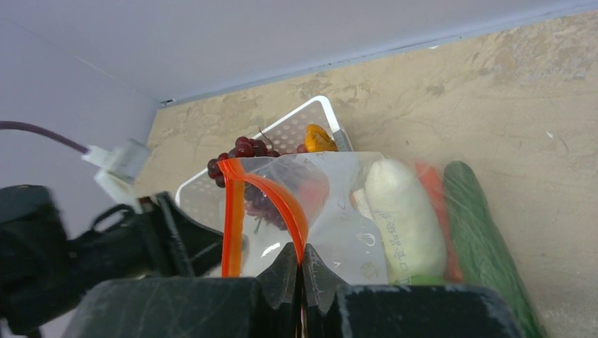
> If you stretched a string from the spot at [10, 142] straight to the spot at [185, 258], how long would it be in cm?
Around 55.9 cm.
> Which of the two, the spot at [398, 52] or the spot at [166, 140], is further from the camera?
I'd go with the spot at [166, 140].
> Along the viewing direction, how far away is the spot at [552, 65] in cm?
Approximately 33.0 cm.
> Distance, the spot at [398, 52] to the spot at [161, 232] in cm?
They're about 39.3 cm apart.
